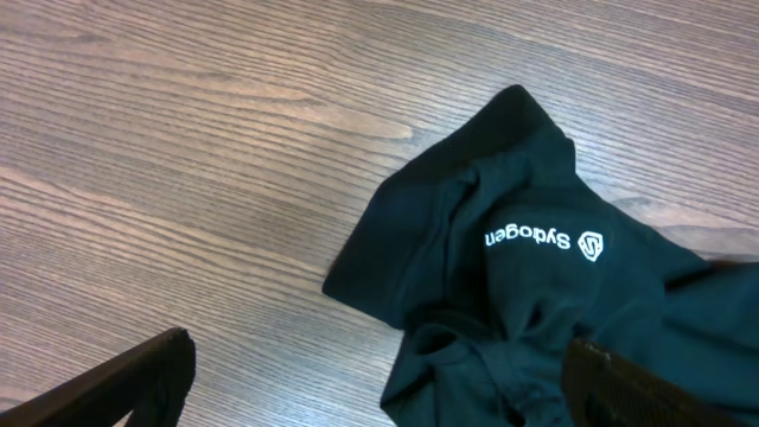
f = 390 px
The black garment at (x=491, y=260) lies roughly 16.4 centimetres from the fingertips.
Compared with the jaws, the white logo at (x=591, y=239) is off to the right.
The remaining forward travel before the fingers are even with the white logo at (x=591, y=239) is 14.4 centimetres.
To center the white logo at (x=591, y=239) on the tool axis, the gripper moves 13.6 centimetres right and 5.1 centimetres down.
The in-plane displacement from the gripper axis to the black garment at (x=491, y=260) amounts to 7.0 centimetres right and 6.1 centimetres down.
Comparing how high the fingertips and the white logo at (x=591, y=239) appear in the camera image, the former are lower.
